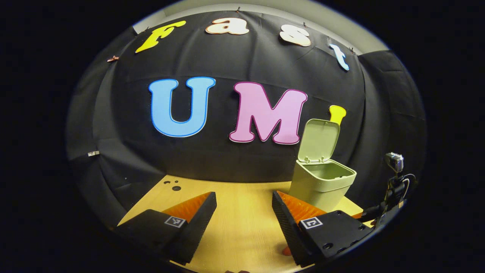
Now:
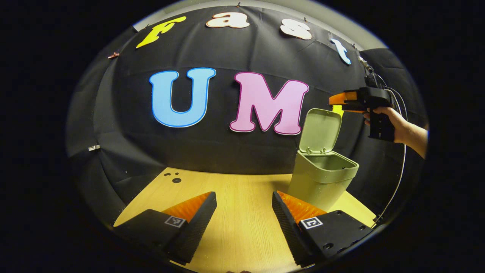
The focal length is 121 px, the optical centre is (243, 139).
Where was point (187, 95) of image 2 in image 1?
[187, 104]
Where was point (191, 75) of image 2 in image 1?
[191, 84]
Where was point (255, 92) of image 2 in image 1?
[254, 102]
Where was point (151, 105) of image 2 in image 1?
[151, 114]
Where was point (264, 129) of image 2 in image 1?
[263, 139]
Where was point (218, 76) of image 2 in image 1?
[218, 85]
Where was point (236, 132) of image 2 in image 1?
[235, 142]
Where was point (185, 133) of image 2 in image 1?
[184, 143]
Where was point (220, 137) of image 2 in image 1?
[219, 147]
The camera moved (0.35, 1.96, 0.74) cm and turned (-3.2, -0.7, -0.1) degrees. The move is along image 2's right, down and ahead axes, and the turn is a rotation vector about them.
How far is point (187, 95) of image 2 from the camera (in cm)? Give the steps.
Same point in image 1: (187, 104)
Lens distortion: too large to triangulate
Depth by eye ≈ 44.3 cm
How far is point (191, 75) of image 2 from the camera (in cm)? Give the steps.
Same point in image 1: (191, 84)
Lens distortion: too large to triangulate
Depth by eye ≈ 41.3 cm
